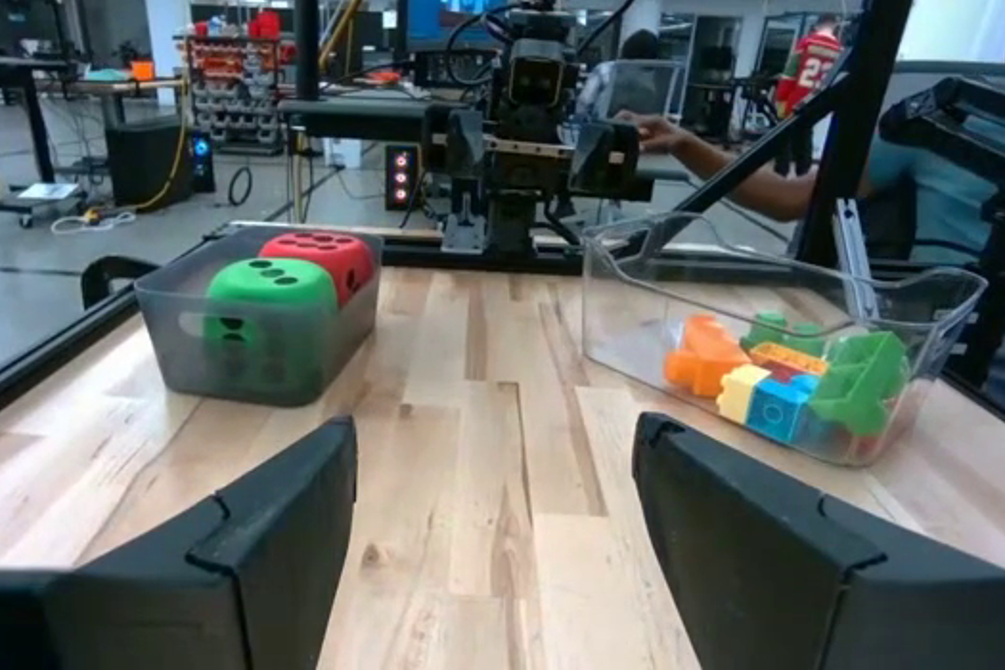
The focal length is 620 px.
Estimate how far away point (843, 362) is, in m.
0.404
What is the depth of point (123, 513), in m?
0.336
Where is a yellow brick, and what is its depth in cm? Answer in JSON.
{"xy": [739, 381], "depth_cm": 43.7}
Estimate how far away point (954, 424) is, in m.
0.456
